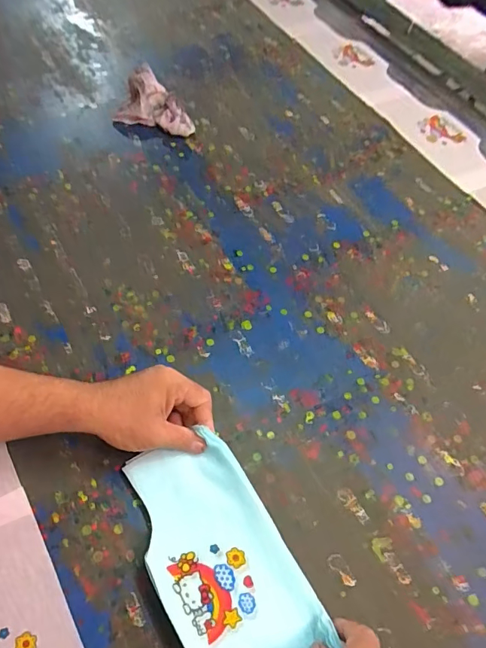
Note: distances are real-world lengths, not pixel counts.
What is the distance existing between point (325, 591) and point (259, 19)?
42.44 inches

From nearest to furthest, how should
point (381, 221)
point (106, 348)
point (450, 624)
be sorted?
point (450, 624)
point (106, 348)
point (381, 221)

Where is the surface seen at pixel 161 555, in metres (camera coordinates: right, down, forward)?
(-0.079, 0.225, 0.393)

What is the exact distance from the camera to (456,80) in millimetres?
1024

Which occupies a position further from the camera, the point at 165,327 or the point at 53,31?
the point at 53,31

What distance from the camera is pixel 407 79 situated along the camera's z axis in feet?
3.30

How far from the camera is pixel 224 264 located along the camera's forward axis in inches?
25.85

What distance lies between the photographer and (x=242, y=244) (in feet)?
2.25

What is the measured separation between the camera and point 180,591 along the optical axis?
37.9cm

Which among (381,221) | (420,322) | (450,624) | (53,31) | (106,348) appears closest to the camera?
(450,624)

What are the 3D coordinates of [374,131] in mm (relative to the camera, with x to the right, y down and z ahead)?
(214, -320, 895)

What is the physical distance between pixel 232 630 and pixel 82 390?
26.4 cm

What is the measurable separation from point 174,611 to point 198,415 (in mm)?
189

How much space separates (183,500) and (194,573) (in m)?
0.07

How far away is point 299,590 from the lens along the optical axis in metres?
0.41

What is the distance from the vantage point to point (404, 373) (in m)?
0.60

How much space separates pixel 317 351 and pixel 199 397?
0.664 feet

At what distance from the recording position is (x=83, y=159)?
0.75 m

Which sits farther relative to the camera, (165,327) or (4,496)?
(165,327)

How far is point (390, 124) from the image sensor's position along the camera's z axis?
2.977 ft

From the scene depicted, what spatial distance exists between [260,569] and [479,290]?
511 mm

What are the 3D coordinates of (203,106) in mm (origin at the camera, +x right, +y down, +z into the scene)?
(-83, -372, 867)
